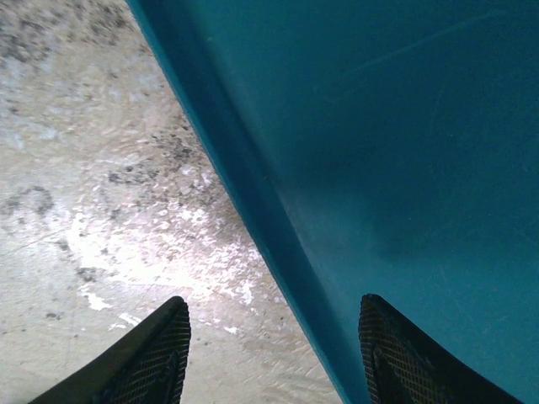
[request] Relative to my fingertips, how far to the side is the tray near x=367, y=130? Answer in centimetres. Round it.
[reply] right by 3 cm
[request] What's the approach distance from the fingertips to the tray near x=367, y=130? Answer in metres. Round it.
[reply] about 0.03 m
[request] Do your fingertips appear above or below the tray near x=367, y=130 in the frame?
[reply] below
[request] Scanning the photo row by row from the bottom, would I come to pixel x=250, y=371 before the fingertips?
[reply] yes
